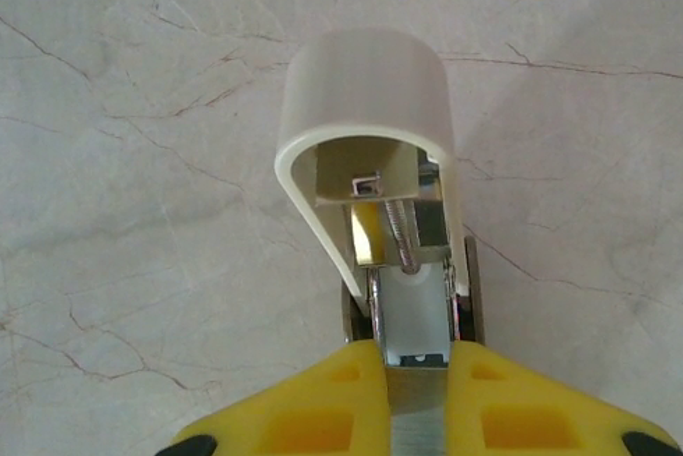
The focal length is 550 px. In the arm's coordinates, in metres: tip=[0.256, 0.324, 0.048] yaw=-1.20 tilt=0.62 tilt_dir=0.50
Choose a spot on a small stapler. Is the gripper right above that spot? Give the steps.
Small stapler: at (371, 106)
Spot straight below the gripper: (412, 377)
Gap right in the picture ≈ -0.001 m
Gap up in the picture ≈ 0.038 m
Picture right, in the arm's axes = (cos(yaw), sin(yaw)) = (cos(-1.20), sin(-1.20)) = (0.362, -0.932)
Picture up, in the arm's axes = (-sin(yaw), cos(yaw)) = (0.932, 0.362)
Move = gap right × picture right + gap up × picture up = -0.001 × (0.362, -0.932) + 0.038 × (0.932, 0.362) = (0.035, 0.015) m
Target = tip + move = (0.256, 0.324) + (0.035, 0.015) = (0.291, 0.339) m
Length of the move = √(0.035² + 0.015²) = 0.038 m
Lined up (within 0.02 m)? 0.038 ≥ 0.02, so no
